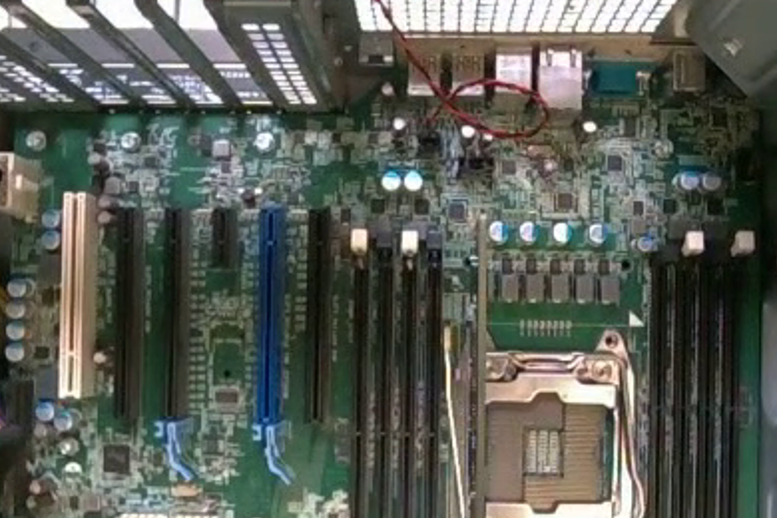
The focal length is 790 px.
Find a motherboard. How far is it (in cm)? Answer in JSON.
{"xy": [313, 341], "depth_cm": 32.8}
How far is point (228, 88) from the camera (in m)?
0.31
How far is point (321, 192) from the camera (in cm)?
33.6
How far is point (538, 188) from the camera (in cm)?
33.3
